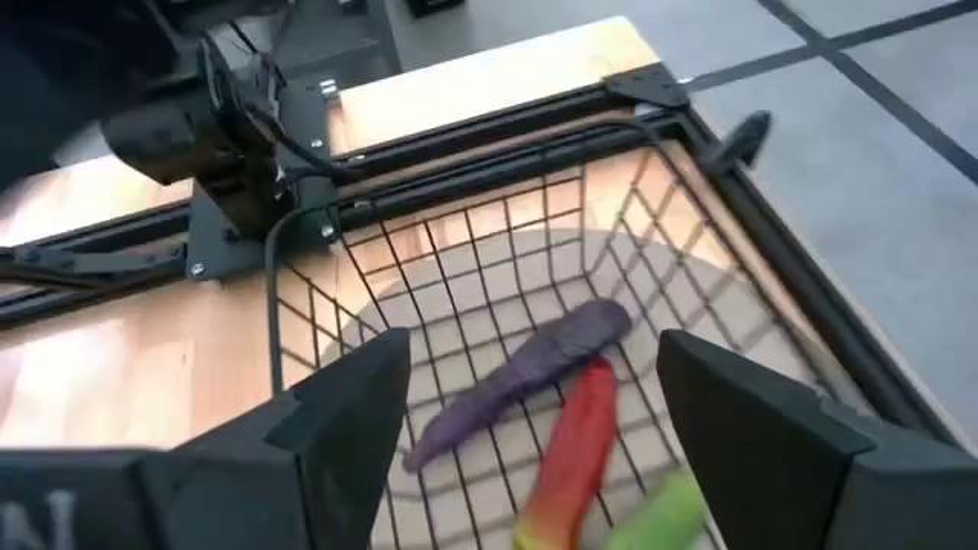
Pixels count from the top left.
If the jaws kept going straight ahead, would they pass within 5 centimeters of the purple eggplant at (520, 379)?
No
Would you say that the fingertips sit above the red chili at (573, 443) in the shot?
Yes
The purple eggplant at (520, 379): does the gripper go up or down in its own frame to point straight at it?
Down
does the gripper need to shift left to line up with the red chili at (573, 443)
No
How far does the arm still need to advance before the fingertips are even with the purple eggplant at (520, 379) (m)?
~0.168 meters
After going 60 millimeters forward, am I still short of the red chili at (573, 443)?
Yes
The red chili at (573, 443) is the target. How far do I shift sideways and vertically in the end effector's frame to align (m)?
0.038 meters to the right, then 0.134 meters down
